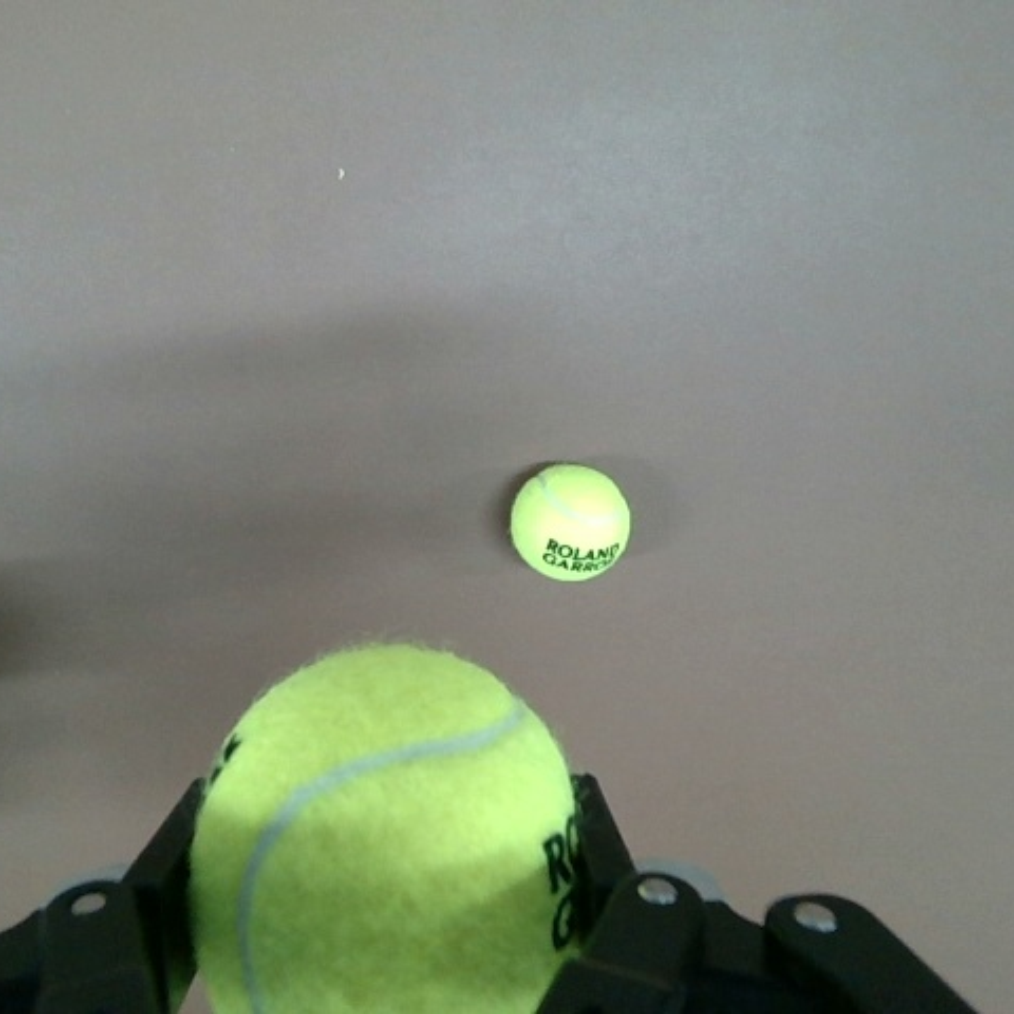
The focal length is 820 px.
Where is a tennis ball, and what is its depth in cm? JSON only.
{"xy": [385, 846], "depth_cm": 11.6}
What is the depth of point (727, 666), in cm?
53.5
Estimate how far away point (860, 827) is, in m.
0.569
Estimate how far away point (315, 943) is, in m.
0.114
